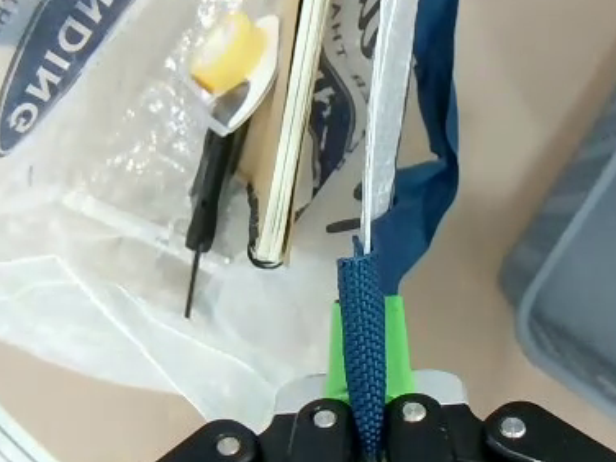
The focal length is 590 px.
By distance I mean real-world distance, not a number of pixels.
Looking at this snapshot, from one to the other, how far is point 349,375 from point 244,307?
26.8cm

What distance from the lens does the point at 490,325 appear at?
0.366 m

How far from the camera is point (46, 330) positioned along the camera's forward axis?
16.19 inches

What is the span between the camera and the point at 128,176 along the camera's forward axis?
373mm

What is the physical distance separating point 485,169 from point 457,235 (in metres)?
0.045

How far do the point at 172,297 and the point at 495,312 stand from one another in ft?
0.692

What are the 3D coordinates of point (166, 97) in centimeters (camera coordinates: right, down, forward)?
(-9.0, -8.3, 36.0)

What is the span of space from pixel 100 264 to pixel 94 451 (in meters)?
0.146

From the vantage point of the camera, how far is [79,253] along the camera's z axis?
1.285ft

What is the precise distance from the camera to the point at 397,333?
12.5cm

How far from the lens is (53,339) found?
412 millimetres

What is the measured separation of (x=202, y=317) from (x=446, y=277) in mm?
161

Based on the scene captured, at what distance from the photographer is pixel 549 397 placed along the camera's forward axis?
36.1cm

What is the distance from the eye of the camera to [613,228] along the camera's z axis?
1.144ft

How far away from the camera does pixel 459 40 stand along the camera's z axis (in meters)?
0.356

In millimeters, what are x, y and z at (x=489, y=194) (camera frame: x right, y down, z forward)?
(115, -23, 364)

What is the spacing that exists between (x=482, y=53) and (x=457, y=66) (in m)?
0.019

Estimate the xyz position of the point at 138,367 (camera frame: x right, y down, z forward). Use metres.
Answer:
(-0.120, 0.097, 0.402)
